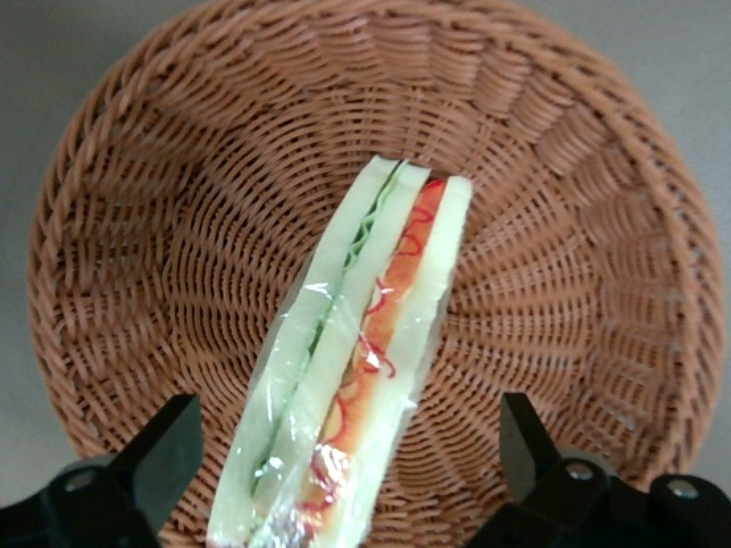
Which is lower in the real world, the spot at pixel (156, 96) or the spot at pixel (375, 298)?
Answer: The spot at pixel (156, 96).
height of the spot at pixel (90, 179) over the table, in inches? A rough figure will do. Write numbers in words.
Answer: Two inches.
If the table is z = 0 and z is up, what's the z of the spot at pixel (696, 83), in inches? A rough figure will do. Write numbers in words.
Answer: Zero inches.
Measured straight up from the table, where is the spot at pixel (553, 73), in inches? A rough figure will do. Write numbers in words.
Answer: Two inches.
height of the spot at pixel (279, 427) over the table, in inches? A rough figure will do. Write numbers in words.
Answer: Four inches.
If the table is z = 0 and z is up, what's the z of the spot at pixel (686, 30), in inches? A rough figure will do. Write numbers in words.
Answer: Zero inches.
